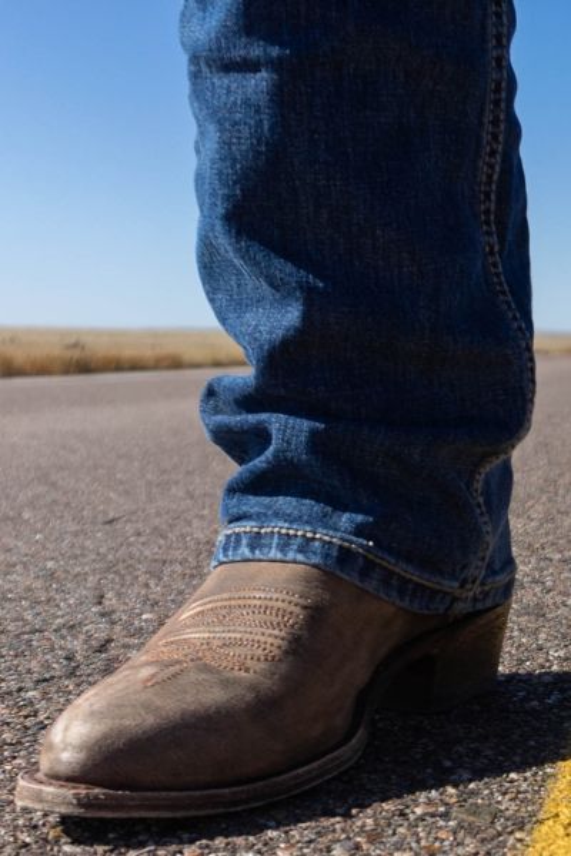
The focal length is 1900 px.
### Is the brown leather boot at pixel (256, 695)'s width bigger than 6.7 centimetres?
Yes

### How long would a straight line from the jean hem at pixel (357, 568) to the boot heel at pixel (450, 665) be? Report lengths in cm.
9.3 centimetres

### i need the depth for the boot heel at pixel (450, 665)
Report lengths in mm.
1042 millimetres

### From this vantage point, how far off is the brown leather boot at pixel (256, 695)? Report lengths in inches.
37.0 inches

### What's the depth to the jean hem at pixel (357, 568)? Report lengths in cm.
99.0 centimetres

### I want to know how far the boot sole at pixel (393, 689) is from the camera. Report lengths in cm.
104.6 centimetres

